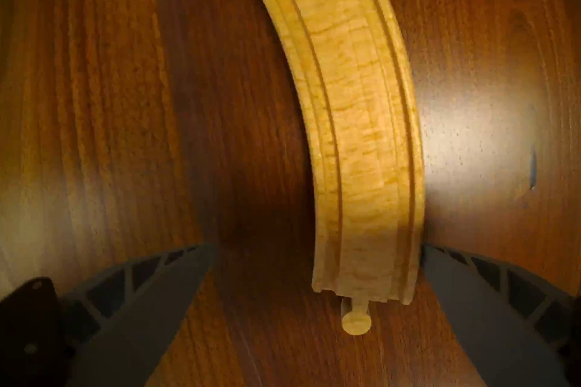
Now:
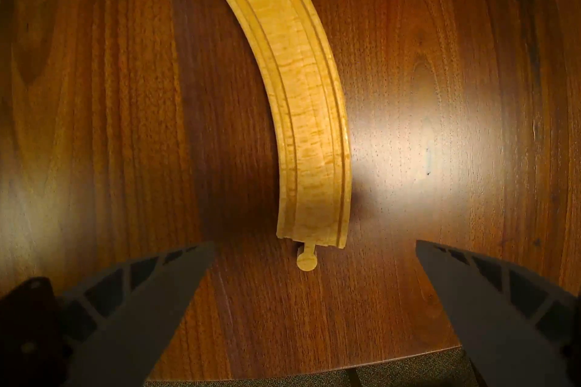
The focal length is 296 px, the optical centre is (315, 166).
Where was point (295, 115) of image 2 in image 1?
[338, 109]
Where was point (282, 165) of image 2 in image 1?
[318, 186]
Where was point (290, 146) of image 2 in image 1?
[331, 158]
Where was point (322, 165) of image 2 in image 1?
[380, 185]
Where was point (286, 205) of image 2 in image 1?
[326, 245]
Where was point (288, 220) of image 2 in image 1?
[329, 267]
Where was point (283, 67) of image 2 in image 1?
[317, 35]
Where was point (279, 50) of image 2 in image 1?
[310, 10]
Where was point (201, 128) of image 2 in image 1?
[201, 137]
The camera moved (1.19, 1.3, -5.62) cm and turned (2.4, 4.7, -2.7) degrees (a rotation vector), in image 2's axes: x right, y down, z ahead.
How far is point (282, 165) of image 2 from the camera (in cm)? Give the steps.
In image 1: (318, 186)
Lens distortion: small
With the camera's turn undone = (318, 186) rotated by (-2.4, -4.7, 2.7) degrees = (292, 198)
Disparity in y = 198 - 165 = 33 px
Pixels from centre = 198 - 166 = 32 px
Depth = (focal length · move down - pixels from centre · move ahead) / disparity = (296 · 1.3 - 32 · (-5.62)) / 33 = (384.8 - (-179.84)) / 33 = 564.64 / 33 = 17.1 cm
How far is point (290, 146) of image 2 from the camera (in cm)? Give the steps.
In image 1: (331, 158)
Lens distortion: small
With the camera's turn undone = (331, 158) rotated by (-2.4, -4.7, 2.7) degrees = (307, 171)
Disparity in y = 171 - 146 = 25 px
Pixels from centre = 171 - 166 = 5 px
Depth = (focal length · move down - pixels from centre · move ahead) / disparity = (296 · 1.3 - 5 · (-5.62)) / 25 = (384.8 - (-28.1)) / 25 = 412.9 / 25 = 16.5 cm
